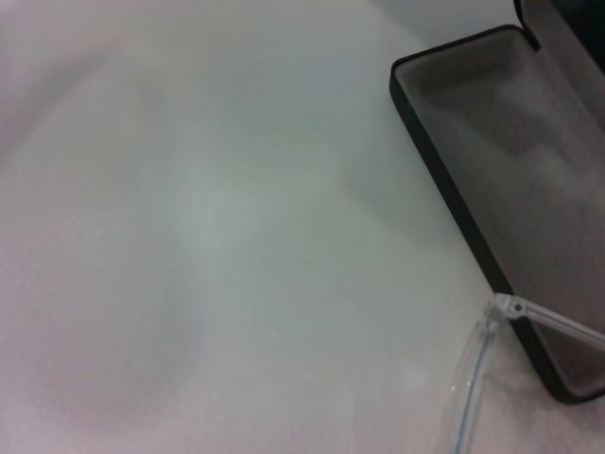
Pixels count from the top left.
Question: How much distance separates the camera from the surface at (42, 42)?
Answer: 0.313 m

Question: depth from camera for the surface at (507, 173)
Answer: 0.261 m

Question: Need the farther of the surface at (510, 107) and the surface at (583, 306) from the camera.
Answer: the surface at (510, 107)

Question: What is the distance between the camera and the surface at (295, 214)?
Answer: 0.266 m

